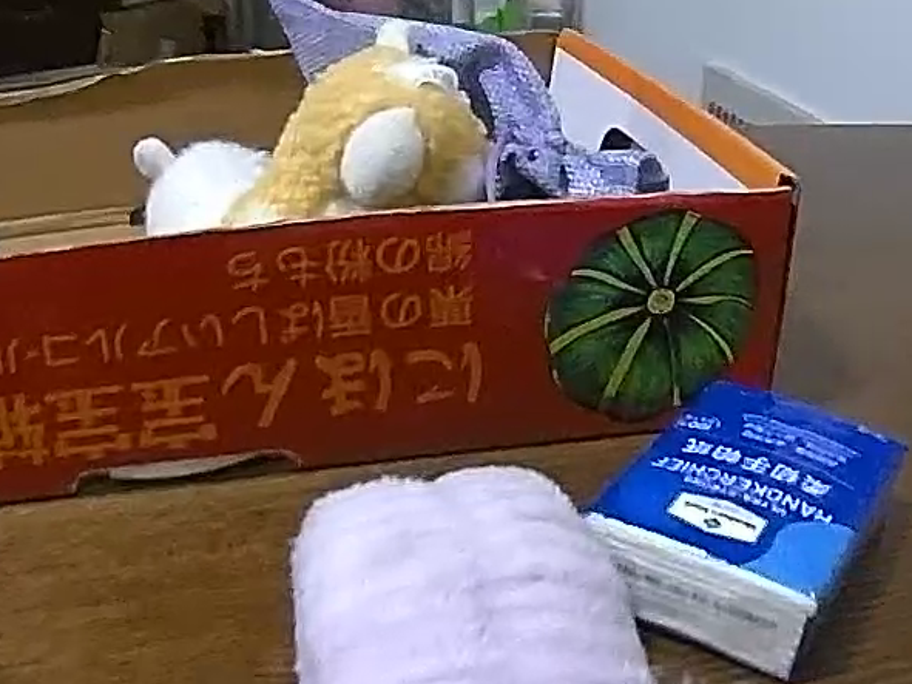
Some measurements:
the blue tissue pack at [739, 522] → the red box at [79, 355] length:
15.7 cm
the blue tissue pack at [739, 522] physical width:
5.2 cm
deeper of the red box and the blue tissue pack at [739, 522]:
the red box
